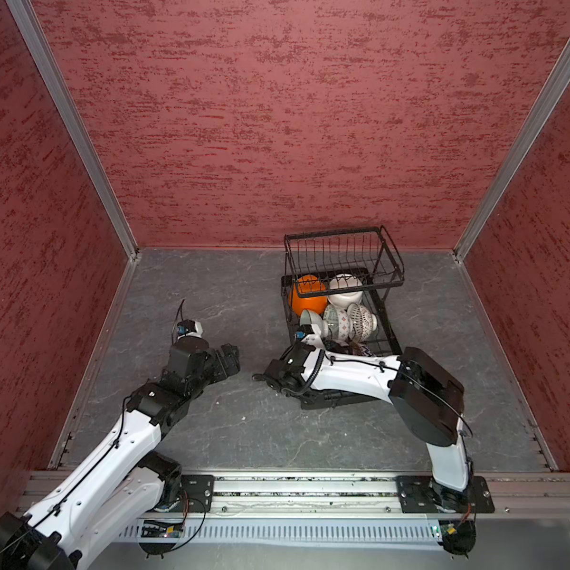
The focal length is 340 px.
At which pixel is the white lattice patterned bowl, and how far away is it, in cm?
(362, 323), 92.0 cm
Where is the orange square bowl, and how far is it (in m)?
(318, 305), 1.006 m
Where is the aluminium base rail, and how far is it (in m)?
(235, 493), 0.764 m
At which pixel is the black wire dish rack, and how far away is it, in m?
(318, 265), 0.929 m
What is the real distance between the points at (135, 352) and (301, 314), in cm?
48.5
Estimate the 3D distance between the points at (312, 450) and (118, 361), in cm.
58.1
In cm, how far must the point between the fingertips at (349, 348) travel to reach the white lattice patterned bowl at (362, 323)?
9.7
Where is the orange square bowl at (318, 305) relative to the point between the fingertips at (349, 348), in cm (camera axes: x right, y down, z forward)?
-5.9, -9.6, 15.0
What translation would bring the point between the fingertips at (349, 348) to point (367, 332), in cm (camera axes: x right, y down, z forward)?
6.4, -2.9, 7.1
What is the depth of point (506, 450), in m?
0.826
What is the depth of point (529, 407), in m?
0.933
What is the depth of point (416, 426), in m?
0.526
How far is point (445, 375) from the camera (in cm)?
52.8
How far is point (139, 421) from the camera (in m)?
0.535
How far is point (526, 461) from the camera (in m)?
0.805
